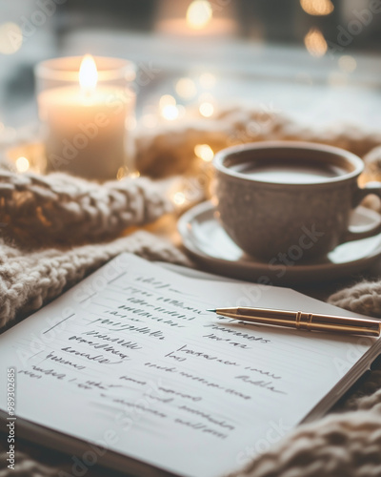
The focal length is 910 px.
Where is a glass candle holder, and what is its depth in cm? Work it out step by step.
Position in the image: (86, 114)
Opposite edges: (82, 57), (90, 178)
Apparent size = √((90 − 82)² + (178 − 57)²) = 121 px
Actual size ≈ 9.3 cm
Distance from the camera = focal length × actual size / apparent size = 910 × 9.3 / 121 = 69.9 cm
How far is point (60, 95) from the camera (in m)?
0.703
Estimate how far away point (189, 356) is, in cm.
49.9
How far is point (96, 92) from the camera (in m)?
0.709
